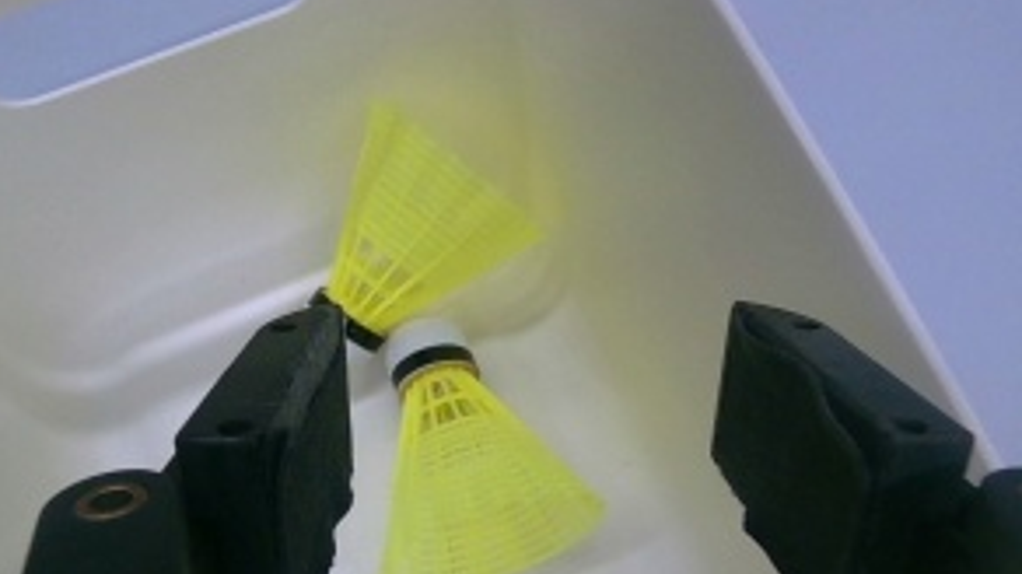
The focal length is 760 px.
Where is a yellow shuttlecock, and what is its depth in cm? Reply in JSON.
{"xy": [435, 225], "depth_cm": 21.1}
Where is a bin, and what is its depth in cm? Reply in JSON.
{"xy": [22, 264], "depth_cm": 21.4}
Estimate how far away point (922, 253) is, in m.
0.275
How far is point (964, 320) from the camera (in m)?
0.270
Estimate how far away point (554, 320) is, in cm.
25.3
